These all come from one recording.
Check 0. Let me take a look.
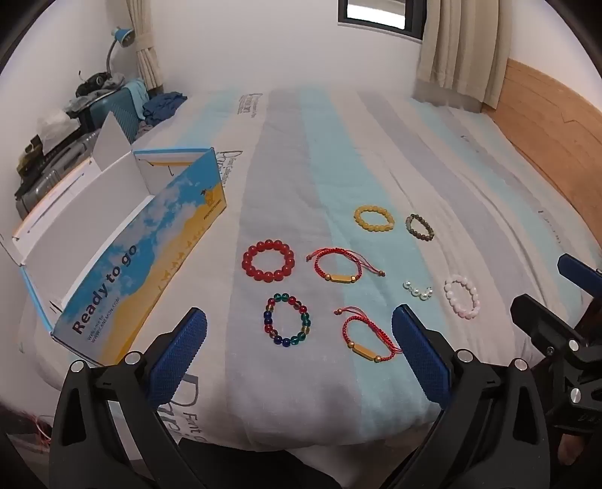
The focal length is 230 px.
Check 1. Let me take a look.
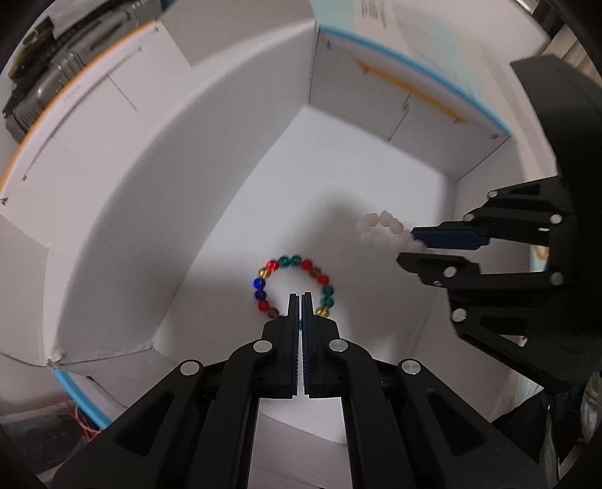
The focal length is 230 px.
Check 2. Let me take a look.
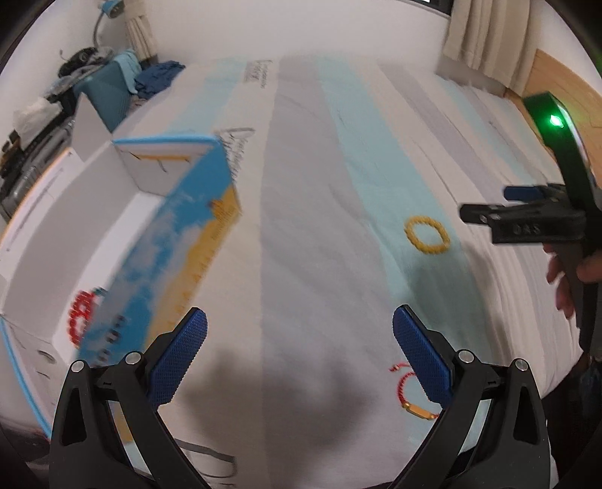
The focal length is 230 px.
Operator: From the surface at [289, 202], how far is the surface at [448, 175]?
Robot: Somewhere around 341 mm.
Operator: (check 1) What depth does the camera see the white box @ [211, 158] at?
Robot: Looks like 146 mm.
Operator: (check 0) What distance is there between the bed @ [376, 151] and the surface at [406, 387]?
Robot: It's about 606 mm.
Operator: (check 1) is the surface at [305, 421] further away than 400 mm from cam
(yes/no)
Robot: no
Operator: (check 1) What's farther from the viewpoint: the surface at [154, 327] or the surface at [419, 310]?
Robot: I'd go with the surface at [419, 310].
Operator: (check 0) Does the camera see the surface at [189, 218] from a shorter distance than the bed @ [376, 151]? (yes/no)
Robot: yes
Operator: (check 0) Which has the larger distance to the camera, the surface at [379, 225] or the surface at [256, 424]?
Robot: The more distant is the surface at [379, 225].
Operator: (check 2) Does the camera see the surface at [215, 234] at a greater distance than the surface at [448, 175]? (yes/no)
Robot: no
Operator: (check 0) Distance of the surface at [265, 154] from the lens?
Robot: Its depth is about 568 mm.
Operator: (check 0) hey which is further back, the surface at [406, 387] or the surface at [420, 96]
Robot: That would be the surface at [420, 96].
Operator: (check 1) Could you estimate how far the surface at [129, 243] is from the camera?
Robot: The camera is 105 mm from the surface at [129, 243].
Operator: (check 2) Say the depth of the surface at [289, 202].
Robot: 327 mm or so.
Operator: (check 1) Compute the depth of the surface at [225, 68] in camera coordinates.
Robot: Close to 105 mm.
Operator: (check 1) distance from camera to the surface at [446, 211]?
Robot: I'd say 231 mm.
